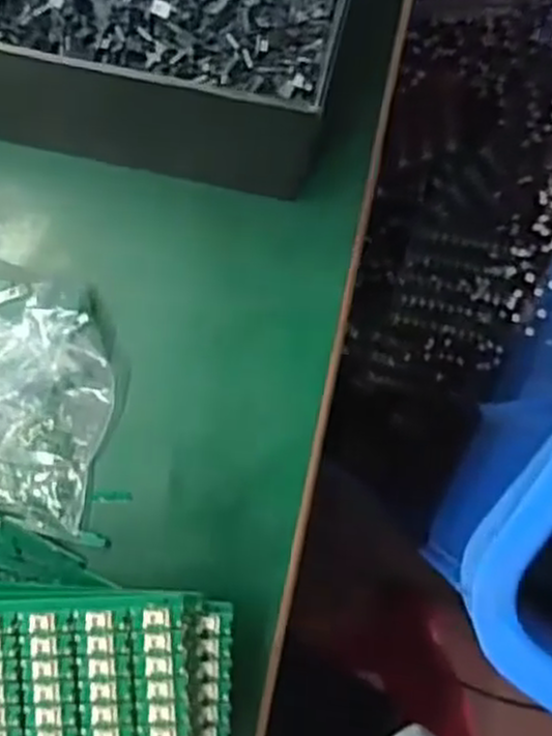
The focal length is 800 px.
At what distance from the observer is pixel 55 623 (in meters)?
0.237

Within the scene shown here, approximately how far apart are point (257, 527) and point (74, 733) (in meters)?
0.096

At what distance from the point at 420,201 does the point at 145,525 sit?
17.62 inches

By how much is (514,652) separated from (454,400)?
0.342 metres

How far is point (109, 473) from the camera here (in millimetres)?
286

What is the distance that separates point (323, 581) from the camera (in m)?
0.841

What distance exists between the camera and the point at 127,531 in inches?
11.27

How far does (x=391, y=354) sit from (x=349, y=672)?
354 mm

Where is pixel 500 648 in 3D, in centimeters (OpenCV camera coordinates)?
(8.8, 11.4, 32.7)

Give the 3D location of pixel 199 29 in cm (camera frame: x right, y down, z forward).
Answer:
(-2.7, -10.8, 26.7)

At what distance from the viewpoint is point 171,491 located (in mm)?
290

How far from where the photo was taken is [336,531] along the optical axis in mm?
842

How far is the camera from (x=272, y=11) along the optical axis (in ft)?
0.884

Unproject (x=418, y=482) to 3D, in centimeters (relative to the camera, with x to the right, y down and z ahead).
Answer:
(11.4, 9.9, 67.9)

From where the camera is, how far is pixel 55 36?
0.260 meters

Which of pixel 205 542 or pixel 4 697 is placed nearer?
pixel 4 697

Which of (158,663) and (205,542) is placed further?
(205,542)

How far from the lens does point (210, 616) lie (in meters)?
0.255

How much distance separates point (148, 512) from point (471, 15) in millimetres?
561

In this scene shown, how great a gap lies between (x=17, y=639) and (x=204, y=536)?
7.9cm
